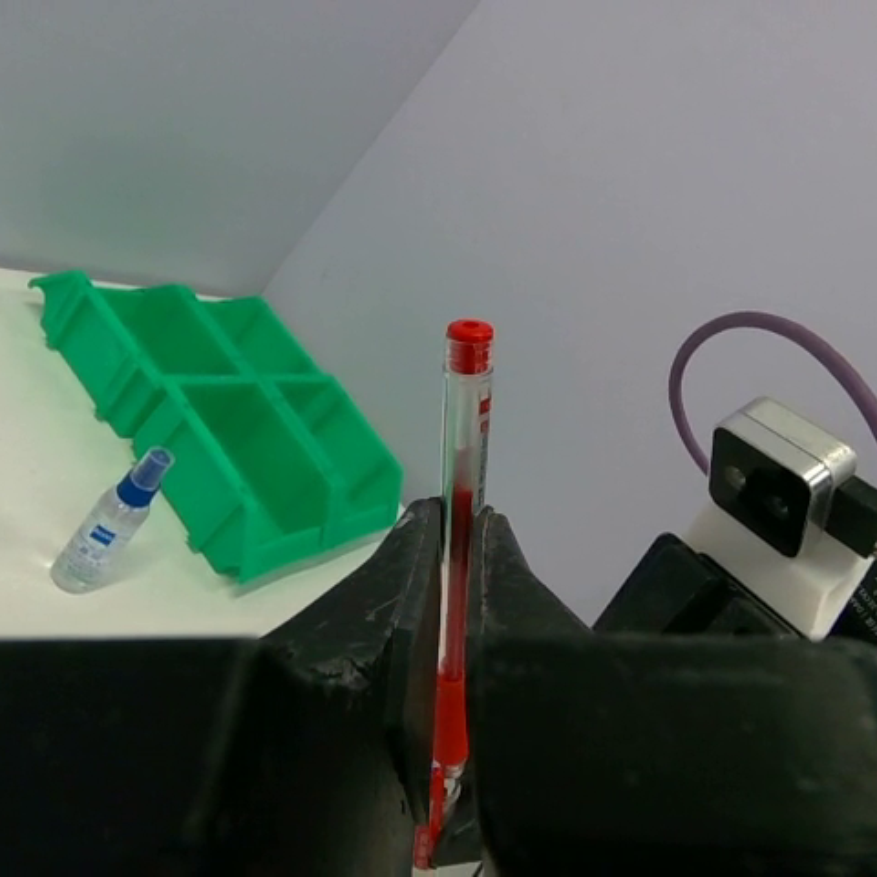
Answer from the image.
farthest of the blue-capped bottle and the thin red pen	The blue-capped bottle.
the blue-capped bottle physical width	3.0cm.
